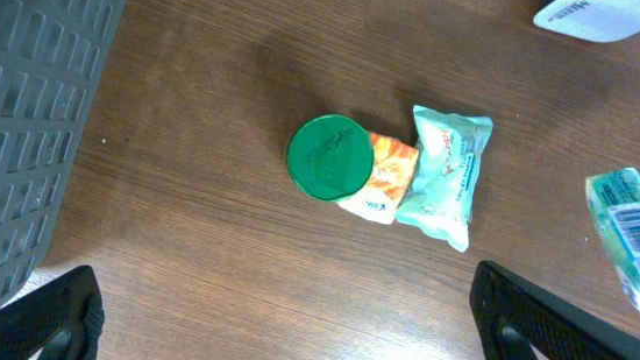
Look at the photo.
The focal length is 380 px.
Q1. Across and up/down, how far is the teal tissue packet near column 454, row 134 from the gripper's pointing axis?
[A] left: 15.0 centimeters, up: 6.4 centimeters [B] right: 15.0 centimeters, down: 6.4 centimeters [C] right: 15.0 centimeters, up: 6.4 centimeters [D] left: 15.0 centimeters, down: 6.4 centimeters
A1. [B] right: 15.0 centimeters, down: 6.4 centimeters

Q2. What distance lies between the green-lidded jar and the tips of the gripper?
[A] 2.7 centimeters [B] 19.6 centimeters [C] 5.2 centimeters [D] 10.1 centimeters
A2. [B] 19.6 centimeters

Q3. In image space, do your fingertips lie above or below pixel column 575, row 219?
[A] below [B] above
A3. [A] below

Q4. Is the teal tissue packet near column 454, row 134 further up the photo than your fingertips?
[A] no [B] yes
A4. [B] yes

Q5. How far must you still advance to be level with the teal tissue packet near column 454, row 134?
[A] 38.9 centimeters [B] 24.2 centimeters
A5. [B] 24.2 centimeters

